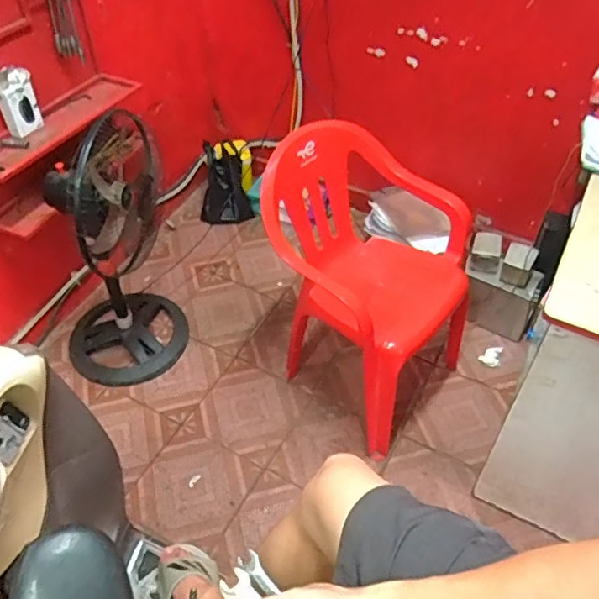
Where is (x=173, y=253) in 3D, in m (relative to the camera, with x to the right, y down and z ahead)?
(-0.519, -0.190, 2.366)

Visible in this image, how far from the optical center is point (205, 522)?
5.123 ft

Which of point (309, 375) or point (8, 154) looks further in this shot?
point (309, 375)

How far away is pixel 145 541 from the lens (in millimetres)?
1128

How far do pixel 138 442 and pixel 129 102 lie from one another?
1.649 meters

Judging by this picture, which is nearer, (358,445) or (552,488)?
(552,488)

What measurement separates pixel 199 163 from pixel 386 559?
232.4 cm

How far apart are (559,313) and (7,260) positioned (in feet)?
5.339

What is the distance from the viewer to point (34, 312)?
1.971 meters

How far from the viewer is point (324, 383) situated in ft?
6.145

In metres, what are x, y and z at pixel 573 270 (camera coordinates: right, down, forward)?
(0.522, -0.055, 1.103)

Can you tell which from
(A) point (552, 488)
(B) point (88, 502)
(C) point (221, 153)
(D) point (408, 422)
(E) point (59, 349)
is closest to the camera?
(B) point (88, 502)

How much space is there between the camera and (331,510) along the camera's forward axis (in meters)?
0.659

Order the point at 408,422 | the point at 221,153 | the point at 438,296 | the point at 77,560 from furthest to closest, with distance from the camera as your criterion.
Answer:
the point at 221,153
the point at 408,422
the point at 438,296
the point at 77,560

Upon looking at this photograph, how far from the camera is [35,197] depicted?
1.767m

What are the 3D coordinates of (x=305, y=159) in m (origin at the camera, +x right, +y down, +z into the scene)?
(0.016, -0.375, 1.536)

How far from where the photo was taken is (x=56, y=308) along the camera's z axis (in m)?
2.046

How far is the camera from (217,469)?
1670 millimetres

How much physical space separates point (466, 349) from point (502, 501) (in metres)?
0.531

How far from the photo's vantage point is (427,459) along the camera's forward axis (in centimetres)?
168.1

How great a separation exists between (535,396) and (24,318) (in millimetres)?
1594

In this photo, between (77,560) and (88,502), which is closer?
(77,560)

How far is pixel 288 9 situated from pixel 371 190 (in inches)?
33.20
